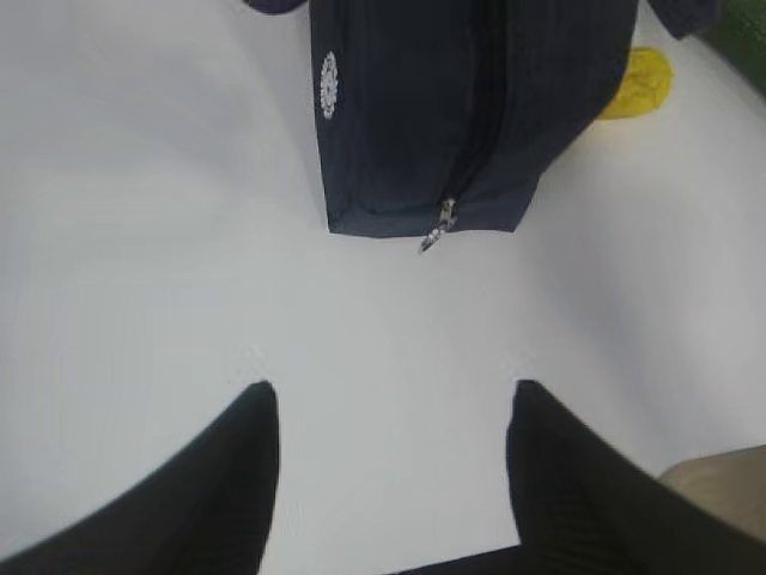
Tell me the gap between the fingertips and the lemon at <634, 85>. [mm] Digits only.

358

How far away along the pointing direction is the bag at <454, 108> from the gripper fingertips (mm)? Digits only.

182

Shift needed to aim at the bag at <454, 108>, excluding any forward motion (mm)?

right by 29, up by 47

